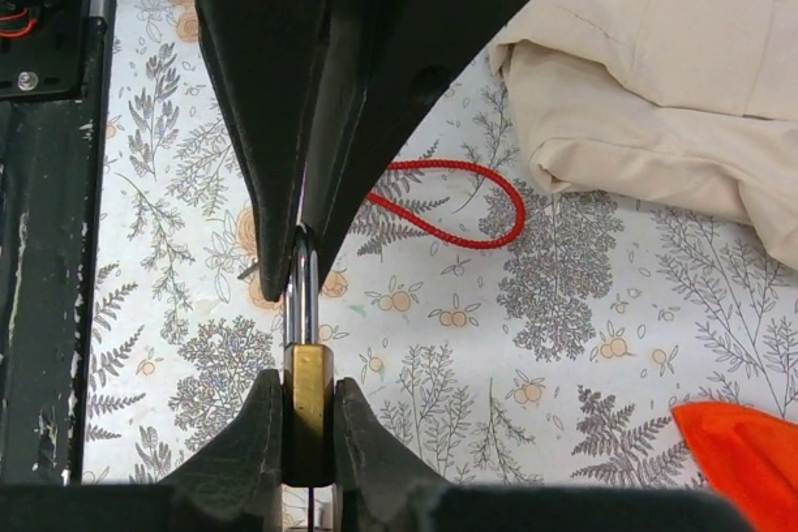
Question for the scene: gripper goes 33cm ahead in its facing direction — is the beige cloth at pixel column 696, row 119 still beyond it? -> Nope
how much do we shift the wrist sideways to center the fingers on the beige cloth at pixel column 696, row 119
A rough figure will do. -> For the fingers to line up with the beige cloth at pixel column 696, row 119, the hand should shift 22cm to the right.
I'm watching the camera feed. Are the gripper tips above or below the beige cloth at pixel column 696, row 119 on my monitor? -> In the photo, the gripper tips are below the beige cloth at pixel column 696, row 119.
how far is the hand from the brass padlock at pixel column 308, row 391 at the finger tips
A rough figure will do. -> The separation between the fingertips and the brass padlock at pixel column 308, row 391 measures 3cm.
